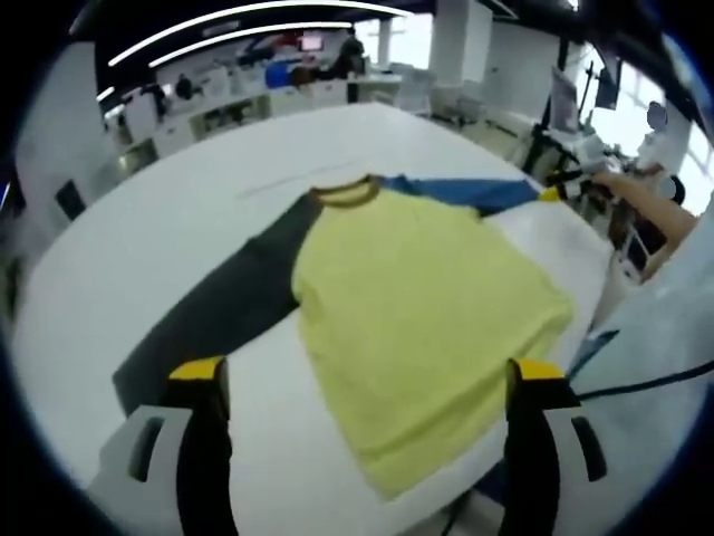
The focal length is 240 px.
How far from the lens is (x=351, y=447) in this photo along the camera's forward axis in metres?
0.17

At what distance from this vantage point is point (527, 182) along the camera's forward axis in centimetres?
52.1

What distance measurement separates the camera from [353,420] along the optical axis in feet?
0.61

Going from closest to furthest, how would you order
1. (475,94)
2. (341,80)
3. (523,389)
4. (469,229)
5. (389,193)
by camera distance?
1. (523,389)
2. (469,229)
3. (389,193)
4. (341,80)
5. (475,94)

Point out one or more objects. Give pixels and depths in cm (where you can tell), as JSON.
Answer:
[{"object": "dark grey sleeve", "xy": [223, 308], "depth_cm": 25.4}, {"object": "brown collar", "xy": [346, 194], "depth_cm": 41.3}, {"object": "white table", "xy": [134, 245]}, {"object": "blue sleeve", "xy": [468, 193], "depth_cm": 44.3}]

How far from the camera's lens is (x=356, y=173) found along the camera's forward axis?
0.48 m

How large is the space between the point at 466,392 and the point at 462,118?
3.66 meters

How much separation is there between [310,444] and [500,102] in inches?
202.25

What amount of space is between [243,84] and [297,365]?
8.063 ft

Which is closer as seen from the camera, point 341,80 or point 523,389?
point 523,389

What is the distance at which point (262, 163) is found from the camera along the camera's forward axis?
51.5 centimetres

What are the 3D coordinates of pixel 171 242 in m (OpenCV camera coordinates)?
(-0.360, -0.035, 0.328)

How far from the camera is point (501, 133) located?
3561 mm

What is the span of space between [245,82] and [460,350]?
252.8cm

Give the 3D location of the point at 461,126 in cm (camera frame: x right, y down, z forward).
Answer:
(145.7, -205.7, 298.9)

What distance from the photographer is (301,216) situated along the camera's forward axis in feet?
1.20

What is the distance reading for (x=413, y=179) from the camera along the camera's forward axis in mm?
470

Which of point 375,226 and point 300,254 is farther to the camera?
point 375,226
